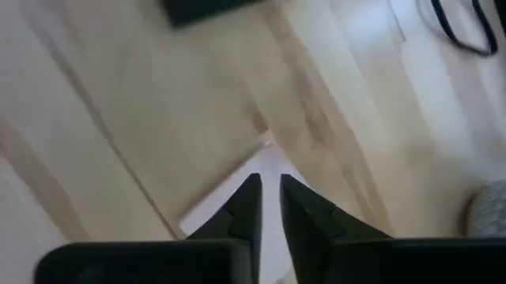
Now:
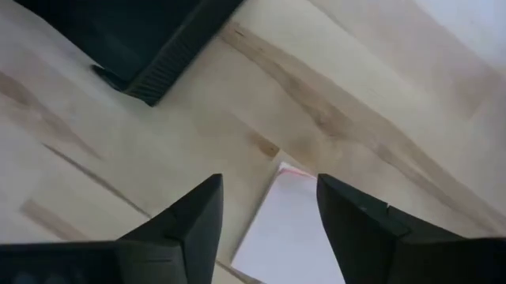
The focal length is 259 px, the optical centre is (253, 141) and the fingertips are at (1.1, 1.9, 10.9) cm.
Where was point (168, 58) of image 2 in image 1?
out of view
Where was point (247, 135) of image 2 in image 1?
[246, 105]
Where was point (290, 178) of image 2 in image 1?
[272, 154]
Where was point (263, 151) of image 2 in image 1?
[254, 125]
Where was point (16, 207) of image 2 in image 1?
out of view
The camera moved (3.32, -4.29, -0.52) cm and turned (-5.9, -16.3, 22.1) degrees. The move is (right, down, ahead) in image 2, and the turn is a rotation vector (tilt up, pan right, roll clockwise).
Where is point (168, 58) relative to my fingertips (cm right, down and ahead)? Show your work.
Match in image 1: out of view, so can't triangulate
Estimated depth ≈ 12.6 cm
Right of the camera = (x - centre x) · depth / focal length = (168 - 253) · 12.6 / 259 = -4.1 cm
Down from the camera = (y - centre y) · depth / focal length = (58 - 141) · 12.6 / 259 = -4.0 cm
From the fingertips = (right, down, depth) - fingertips = (-4.1, -4.0, 12.6) - (1.1, 1.9, 10.9) = (-5.2, -5.9, 1.7) cm
Would the fingertips close on that exact spot? no
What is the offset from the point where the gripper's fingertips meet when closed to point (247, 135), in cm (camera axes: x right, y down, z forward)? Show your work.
Match in image 1: (246, 105)
Lens distortion: small
Corrected for the turn = (246, 105) rotated by (5.9, 16.3, -22.1) degrees = (301, 68)
Parallax in y = 68 - 135 = -67 px
Pixels from centre = 68 - 141 = -73 px
Depth = (focal length · move down - pixels from centre · move ahead) / parallax = (259 · (-4.29) - (-73) · (-0.52)) / (-67) = (-1111.11 - 37.96) / (-67) = -1149.07 / (-67) = 17.2 cm
Right of the camera = (x - centre x) · depth / focal length = (247 - 253) · 17.2 / 259 = -0.4 cm
Down from the camera = (y - centre y) · depth / focal length = (135 - 141) · 17.2 / 259 = -0.4 cm
From the fingertips = (right, down, depth) - fingertips = (-0.4, -0.4, 17.2) - (1.1, 1.9, 10.9) = (-1.5, -2.3, 6.3) cm
Would the fingertips close on that exact spot? no
